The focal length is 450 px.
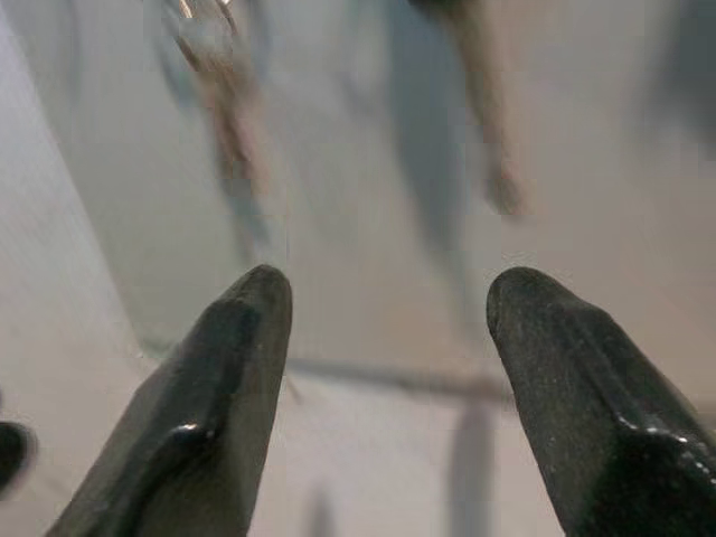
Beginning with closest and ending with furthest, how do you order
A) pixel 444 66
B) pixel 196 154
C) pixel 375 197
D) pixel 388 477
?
pixel 444 66 → pixel 375 197 → pixel 196 154 → pixel 388 477

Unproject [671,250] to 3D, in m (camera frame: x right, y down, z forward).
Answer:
(0.066, -0.003, 0.094)

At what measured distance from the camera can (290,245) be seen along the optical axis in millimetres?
145

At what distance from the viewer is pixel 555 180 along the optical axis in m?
0.10

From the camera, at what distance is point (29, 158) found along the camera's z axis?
195mm

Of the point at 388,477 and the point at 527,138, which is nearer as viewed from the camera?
the point at 527,138

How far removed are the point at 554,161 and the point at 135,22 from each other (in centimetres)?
12.8

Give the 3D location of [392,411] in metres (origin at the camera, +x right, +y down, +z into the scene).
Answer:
(0.012, 0.051, 0.156)

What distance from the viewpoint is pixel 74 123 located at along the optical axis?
171 mm

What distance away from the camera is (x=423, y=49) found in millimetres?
103

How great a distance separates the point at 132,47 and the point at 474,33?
10.8cm

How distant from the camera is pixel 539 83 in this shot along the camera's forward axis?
9.5 centimetres

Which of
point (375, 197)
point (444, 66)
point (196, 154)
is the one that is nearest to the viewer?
point (444, 66)

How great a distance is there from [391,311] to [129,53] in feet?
0.38

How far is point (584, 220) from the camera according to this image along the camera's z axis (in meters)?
0.10

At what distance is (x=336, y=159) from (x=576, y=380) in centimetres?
8.5

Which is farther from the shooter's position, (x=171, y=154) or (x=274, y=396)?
(x=171, y=154)

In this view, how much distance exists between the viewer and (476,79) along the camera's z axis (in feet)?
0.33

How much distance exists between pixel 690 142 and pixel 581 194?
0.02 m

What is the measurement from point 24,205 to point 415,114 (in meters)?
0.20

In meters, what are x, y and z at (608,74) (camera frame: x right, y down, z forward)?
(0.050, -0.038, 0.090)

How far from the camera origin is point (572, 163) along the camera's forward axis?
0.10 meters

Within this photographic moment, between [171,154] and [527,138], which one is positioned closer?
[527,138]
